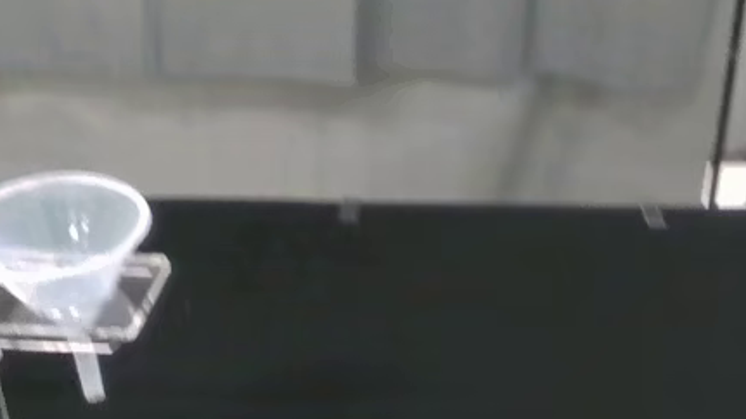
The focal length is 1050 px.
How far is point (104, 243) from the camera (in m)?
0.536
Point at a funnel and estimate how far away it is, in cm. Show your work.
Location: (56, 241)
Endpoints: (28, 307), (145, 202)
Span in the image = √((145 − 28)² + (307 − 202)²) = 157 px
Physical span ≈ 7.5 cm
Depth = focal length × physical span ÷ span in the image = 1050 × 7.5 ÷ 157 = 50.2 cm
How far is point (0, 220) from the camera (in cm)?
52.3
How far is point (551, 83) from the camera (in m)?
1.365
